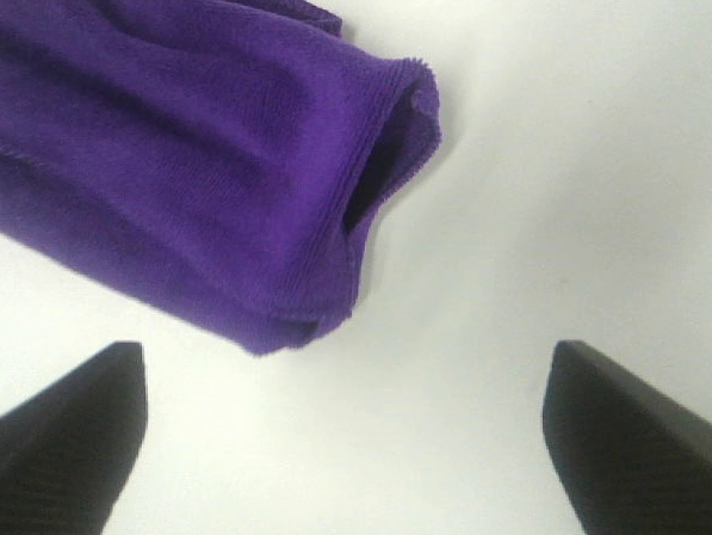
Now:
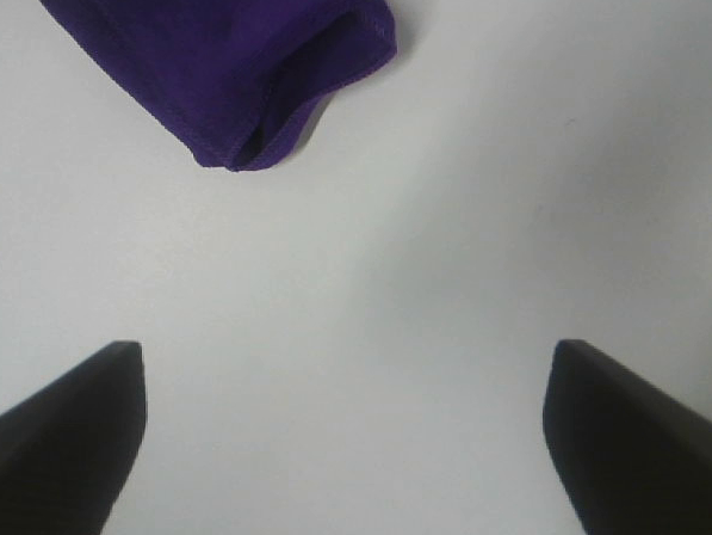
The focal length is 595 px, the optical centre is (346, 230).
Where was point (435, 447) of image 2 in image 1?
out of view
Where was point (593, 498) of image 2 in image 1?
on the gripper
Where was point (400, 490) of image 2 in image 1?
out of view
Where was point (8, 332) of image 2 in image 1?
out of view
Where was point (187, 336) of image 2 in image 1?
out of view
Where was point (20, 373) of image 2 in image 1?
out of view
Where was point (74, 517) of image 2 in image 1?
on the gripper
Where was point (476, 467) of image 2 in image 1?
out of view
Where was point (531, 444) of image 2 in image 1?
out of view
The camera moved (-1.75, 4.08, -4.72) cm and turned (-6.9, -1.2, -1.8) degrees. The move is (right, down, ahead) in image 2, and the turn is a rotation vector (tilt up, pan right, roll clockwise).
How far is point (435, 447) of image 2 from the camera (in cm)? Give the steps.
In image 1: out of view, so can't triangulate
Estimated depth ≈ 27.0 cm
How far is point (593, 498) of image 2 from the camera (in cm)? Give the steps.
In image 1: it moves with the camera, so can't triangulate
Estimated depth ≈ 10.3 cm
